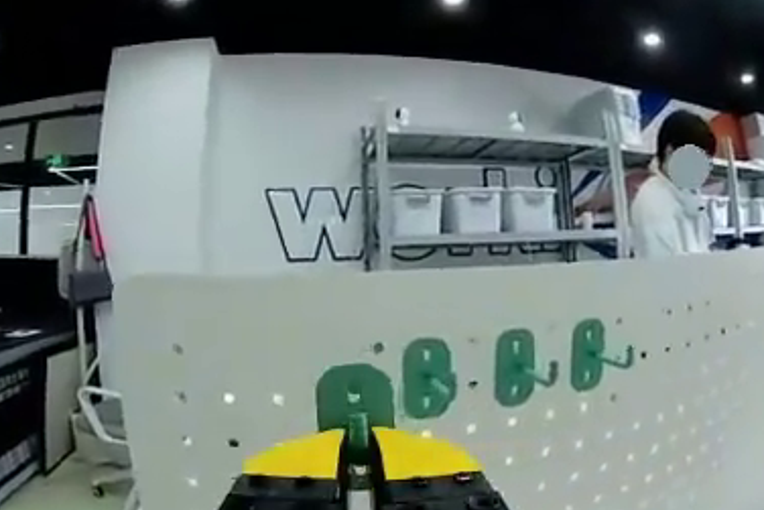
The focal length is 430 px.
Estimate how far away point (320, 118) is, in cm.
273.9
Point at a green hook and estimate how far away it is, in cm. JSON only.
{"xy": [354, 399], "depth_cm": 12.5}
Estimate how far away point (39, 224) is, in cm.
282.3
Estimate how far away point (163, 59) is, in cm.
238.1
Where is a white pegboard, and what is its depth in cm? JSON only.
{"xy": [665, 403], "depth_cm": 22.8}
